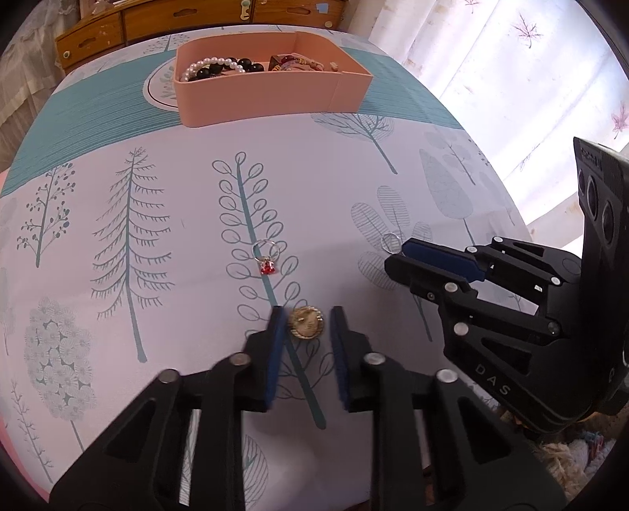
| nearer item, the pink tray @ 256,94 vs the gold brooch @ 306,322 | gold brooch |
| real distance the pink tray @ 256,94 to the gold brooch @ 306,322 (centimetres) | 19 |
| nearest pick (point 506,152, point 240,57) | point 240,57 |
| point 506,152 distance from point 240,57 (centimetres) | 50 |
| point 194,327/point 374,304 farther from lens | point 374,304 |
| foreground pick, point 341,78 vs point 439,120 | point 341,78 |
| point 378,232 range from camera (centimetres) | 18 |
